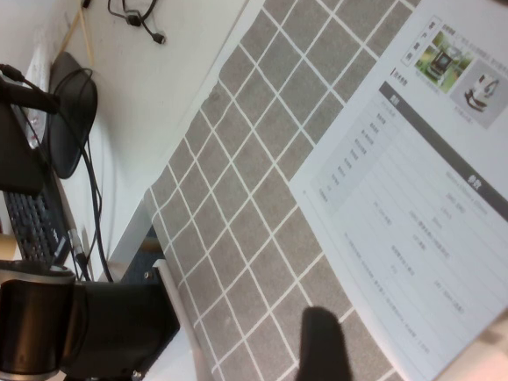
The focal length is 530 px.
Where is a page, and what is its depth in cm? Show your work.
Pixel: (399, 191)
Edge pixels: (399, 32), (399, 372)
Span in pixels = 372 - 32 = 340 px
Physical span ~ 22.4 cm
Distance = focal length * physical span / span in pixels = 530 * 22.4 / 340 = 34.9 cm
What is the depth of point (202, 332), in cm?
49.5
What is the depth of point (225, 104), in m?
0.520
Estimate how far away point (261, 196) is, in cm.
45.7
